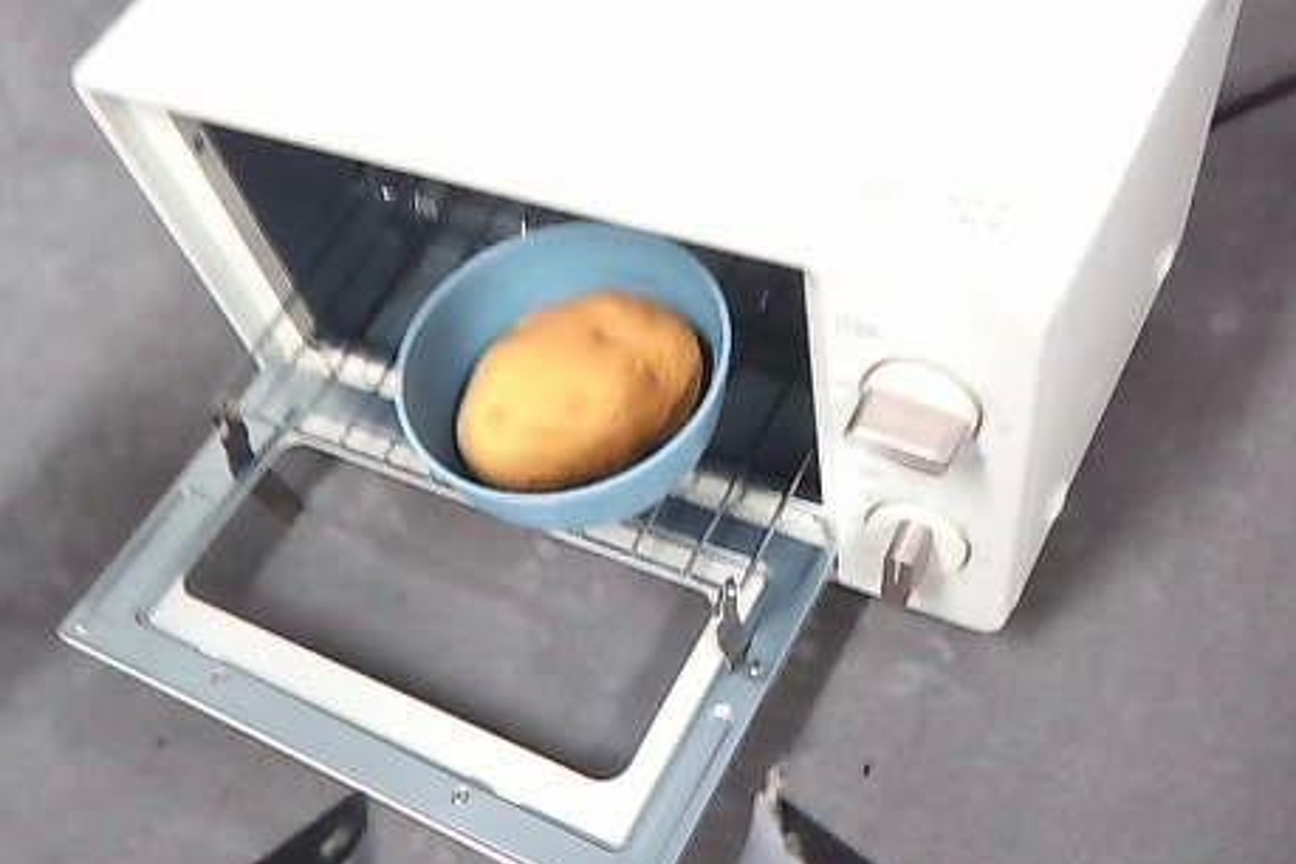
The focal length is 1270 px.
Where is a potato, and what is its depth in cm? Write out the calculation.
Location: (583, 388)
Opposite edges: (458, 450), (696, 331)
Size in pixels = sqrt((696 - 458)**2 + (450 - 331)**2) = 266 px
Physical size ~ 9.3 cm
Distance = focal length * physical size / size in pixels = 1270 * 9.3 / 266 = 44.4 cm
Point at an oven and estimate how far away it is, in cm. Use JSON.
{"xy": [769, 49], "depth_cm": 39.4}
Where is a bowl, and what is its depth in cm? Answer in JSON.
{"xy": [436, 371], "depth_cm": 47.4}
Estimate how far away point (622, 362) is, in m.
0.434
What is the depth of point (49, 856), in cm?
54.2
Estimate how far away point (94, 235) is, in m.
0.750
